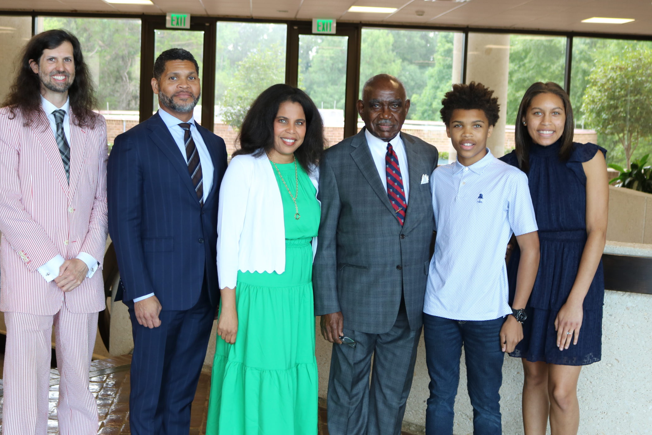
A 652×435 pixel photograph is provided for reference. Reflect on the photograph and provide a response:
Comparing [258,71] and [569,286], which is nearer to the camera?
[569,286]

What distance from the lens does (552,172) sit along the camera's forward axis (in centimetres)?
292

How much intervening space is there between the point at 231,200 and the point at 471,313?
109 centimetres

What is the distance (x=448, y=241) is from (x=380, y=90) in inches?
27.3

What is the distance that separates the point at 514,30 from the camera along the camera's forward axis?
508 inches

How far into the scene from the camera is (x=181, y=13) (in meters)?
12.3

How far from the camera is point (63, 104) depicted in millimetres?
2847

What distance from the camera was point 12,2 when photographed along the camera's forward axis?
37.5ft

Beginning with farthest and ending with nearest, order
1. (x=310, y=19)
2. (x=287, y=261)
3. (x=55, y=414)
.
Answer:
(x=310, y=19), (x=55, y=414), (x=287, y=261)

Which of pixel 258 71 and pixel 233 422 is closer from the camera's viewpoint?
pixel 233 422

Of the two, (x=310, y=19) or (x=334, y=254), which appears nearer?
(x=334, y=254)

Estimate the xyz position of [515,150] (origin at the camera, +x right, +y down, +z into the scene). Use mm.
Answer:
(822, -289, 3020)

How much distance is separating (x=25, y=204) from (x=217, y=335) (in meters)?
0.94

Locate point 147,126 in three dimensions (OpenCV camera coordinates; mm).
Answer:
(-744, -376, 2843)

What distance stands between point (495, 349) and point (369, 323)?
21.2 inches

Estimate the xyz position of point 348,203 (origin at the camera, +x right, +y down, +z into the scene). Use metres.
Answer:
(0.09, -0.06, 2.93)

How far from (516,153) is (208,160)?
134 cm

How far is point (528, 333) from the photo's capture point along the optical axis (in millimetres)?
2981

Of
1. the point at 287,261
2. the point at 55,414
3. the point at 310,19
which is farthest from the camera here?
the point at 310,19

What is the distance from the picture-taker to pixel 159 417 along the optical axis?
2995mm

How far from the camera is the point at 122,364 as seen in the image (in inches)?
194

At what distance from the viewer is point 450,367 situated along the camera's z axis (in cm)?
301

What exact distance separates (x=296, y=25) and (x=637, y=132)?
6682 millimetres
